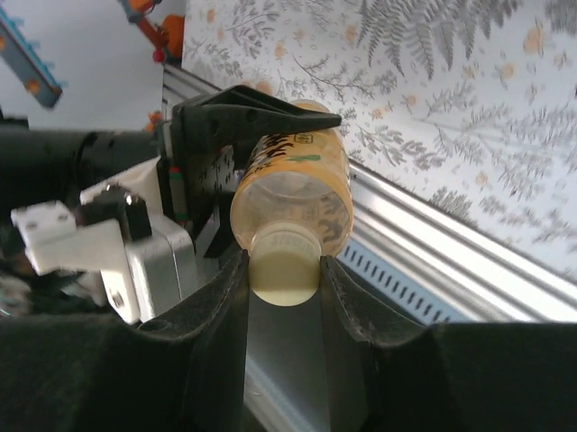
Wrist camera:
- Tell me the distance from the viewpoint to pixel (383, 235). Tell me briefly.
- Depth: 427 mm.
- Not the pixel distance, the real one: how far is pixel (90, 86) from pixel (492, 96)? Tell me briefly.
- That's roughly 633 mm.
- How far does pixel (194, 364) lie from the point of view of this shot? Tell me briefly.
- That's 64 mm.
